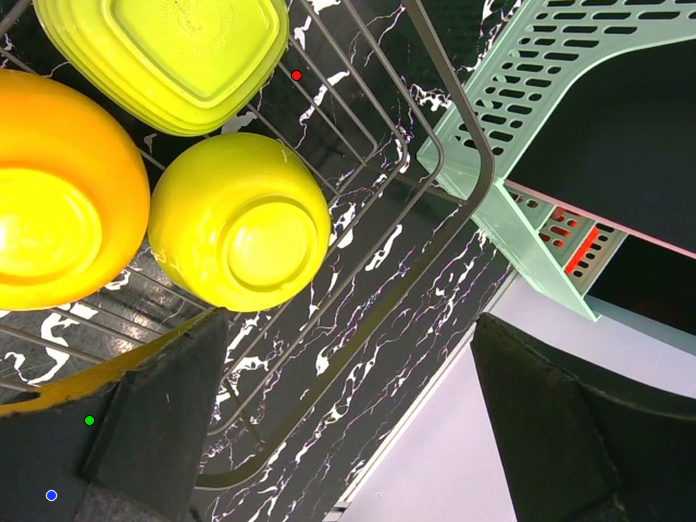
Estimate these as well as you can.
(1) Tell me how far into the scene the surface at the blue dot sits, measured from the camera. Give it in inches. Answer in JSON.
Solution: {"result_in": 2.6}
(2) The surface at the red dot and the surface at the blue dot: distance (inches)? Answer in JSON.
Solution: {"result_in": 10.6}
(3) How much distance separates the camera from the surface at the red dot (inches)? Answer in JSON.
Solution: {"result_in": 11.0}
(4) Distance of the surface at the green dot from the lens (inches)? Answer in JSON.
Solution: {"result_in": 2.9}
